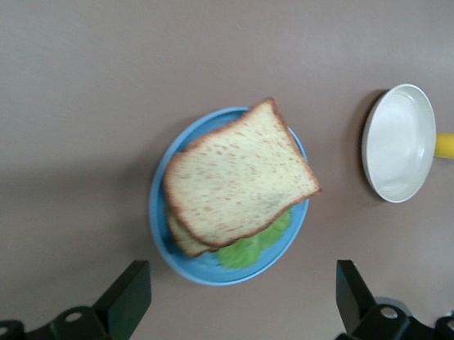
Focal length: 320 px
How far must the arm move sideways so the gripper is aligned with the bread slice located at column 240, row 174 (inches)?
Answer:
left 0.5
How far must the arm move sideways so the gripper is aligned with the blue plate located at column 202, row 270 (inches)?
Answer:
left 2.3
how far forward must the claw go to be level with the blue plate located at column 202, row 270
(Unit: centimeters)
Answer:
17.8
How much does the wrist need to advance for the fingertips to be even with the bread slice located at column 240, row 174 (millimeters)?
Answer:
164
